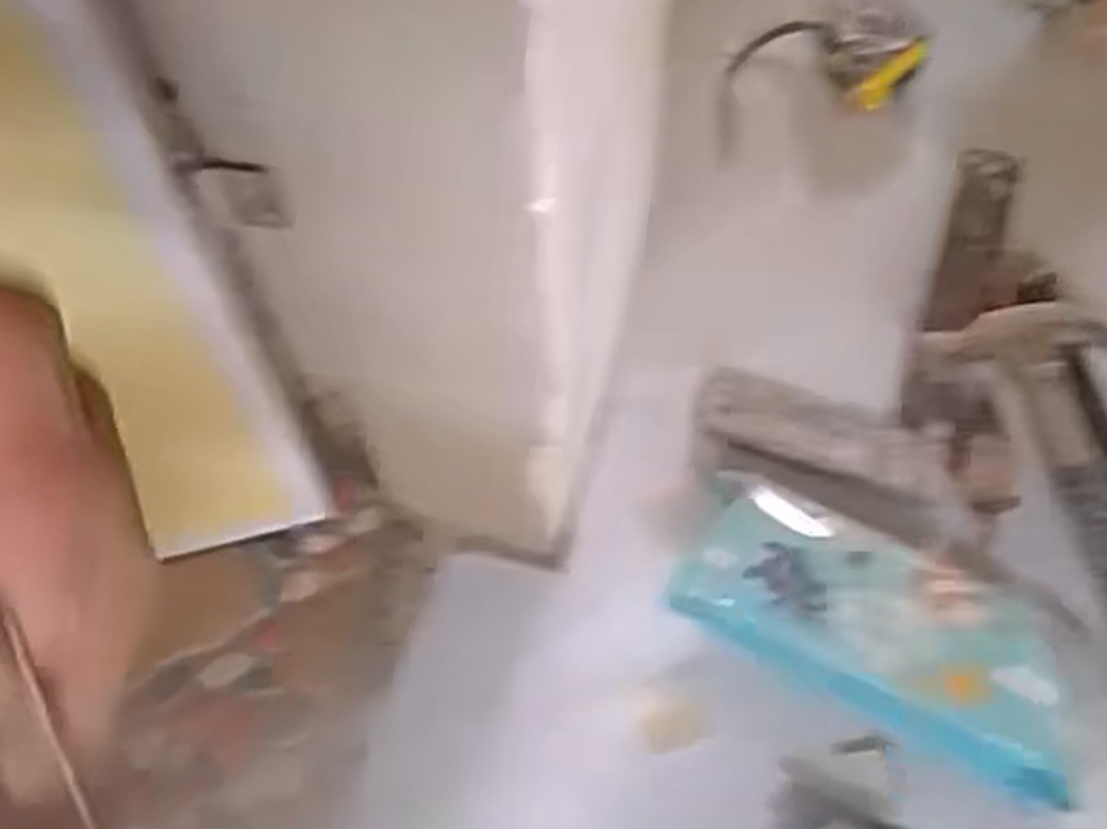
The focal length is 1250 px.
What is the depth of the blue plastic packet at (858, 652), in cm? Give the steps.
Edges: (671, 573), (1080, 771)
Actual size ≈ 20.5 cm
Size in the image = √((1080 - 671)² + (771 - 573)²) = 454 px
Distance from the camera = focal length · actual size / size in the image = 1250 · 20.5 / 454 = 56.4 cm
